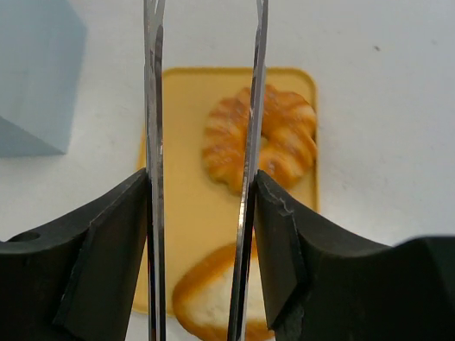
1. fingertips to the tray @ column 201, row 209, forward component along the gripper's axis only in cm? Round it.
Estimated 11cm.
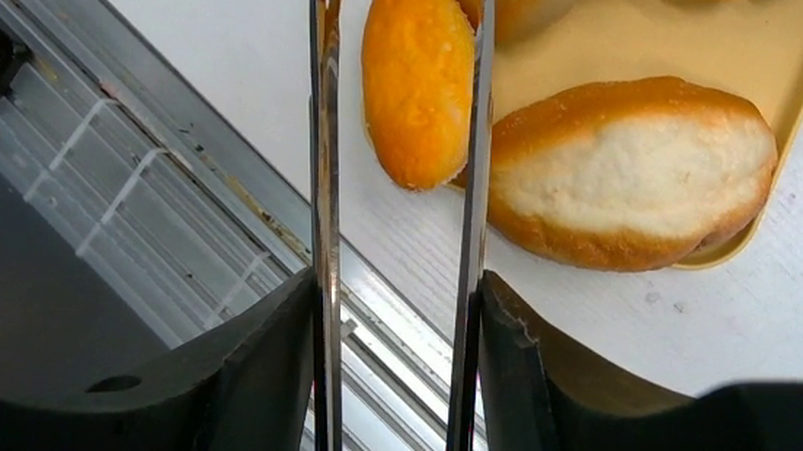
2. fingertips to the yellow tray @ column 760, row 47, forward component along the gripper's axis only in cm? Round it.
Estimated 18cm.
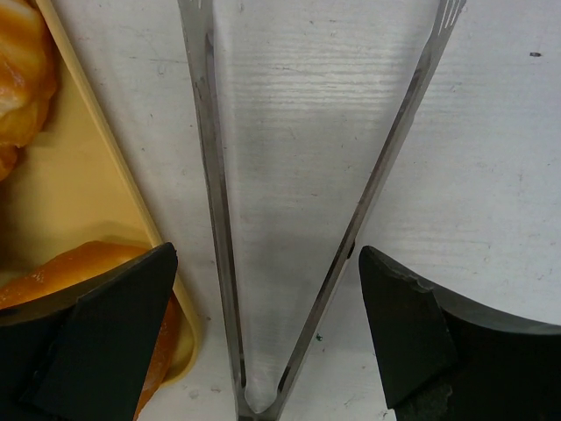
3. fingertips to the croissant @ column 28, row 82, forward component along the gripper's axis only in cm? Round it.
Estimated 5cm.
